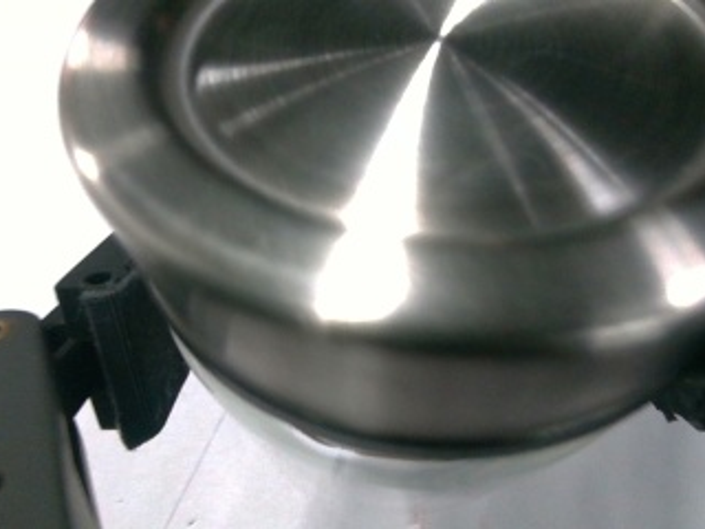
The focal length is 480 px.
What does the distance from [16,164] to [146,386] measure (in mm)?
260

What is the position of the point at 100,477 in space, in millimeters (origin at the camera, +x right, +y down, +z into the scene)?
(-101, 85, 194)

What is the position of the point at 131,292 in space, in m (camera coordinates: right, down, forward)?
(-0.036, 0.004, 0.078)

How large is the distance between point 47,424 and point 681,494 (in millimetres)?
220

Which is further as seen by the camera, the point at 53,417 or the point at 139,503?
the point at 139,503

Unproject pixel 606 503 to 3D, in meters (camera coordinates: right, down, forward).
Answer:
(0.100, 0.094, 0.182)

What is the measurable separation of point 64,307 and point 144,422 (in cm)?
2.4

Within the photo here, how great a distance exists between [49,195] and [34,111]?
2.76 inches

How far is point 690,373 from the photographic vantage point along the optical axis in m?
0.072

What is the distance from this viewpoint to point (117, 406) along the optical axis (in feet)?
0.267

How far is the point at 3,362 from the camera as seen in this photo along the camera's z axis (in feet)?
0.218

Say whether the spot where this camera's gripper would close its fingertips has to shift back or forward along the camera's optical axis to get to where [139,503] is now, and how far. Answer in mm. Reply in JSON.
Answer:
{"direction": "forward", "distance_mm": 81}

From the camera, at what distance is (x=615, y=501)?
0.182 meters

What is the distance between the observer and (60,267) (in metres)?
0.243

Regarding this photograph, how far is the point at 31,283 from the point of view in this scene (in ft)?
0.785

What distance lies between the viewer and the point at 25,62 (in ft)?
1.046

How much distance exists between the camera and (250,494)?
189mm

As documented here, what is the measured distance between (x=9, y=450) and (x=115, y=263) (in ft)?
0.113

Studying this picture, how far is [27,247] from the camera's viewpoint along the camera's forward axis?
0.249 meters

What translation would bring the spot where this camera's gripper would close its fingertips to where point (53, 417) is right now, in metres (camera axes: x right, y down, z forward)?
(-0.045, 0.023, -0.048)

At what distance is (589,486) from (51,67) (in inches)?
15.16
